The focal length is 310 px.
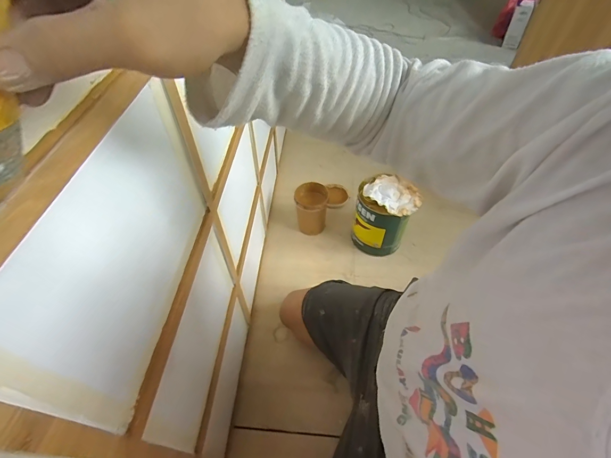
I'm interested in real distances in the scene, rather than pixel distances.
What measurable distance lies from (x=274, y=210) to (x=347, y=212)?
267mm

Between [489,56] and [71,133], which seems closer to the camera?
[71,133]

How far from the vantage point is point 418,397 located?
33.5 centimetres

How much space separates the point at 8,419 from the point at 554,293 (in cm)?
31.6

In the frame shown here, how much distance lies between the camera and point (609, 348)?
6.08 inches

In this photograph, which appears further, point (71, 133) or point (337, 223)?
point (337, 223)

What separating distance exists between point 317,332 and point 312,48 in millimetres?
576

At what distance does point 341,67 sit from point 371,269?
0.79 m

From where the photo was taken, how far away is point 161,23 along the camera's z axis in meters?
0.13

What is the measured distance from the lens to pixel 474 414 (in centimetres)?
24.6

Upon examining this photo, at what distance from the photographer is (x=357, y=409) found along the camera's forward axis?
541mm

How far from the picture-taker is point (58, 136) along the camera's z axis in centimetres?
20.0

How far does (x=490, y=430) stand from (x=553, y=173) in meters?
0.18

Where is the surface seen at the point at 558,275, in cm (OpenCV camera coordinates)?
(14.8, 2.7, 18.4)

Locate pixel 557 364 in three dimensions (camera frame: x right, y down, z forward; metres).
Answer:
(0.140, 0.075, 0.174)

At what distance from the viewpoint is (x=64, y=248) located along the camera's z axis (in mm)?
207

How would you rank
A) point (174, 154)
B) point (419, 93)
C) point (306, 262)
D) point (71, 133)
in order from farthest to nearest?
point (306, 262), point (174, 154), point (419, 93), point (71, 133)

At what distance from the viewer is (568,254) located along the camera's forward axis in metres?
0.18

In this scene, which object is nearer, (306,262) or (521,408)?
(521,408)

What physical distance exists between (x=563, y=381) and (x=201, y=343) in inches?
16.96

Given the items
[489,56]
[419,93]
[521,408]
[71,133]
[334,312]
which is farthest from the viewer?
[489,56]

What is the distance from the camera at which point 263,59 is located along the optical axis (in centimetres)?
18.5

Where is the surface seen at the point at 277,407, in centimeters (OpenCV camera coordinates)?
(-6.7, 42.0, 73.9)
